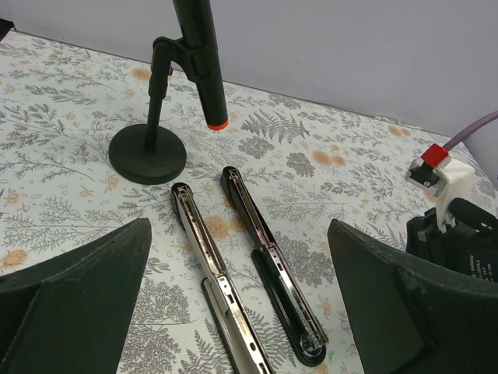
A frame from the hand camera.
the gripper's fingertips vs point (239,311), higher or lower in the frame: higher
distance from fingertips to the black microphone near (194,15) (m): 0.26
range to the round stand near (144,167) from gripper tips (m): 0.33
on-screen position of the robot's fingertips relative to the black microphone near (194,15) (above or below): below
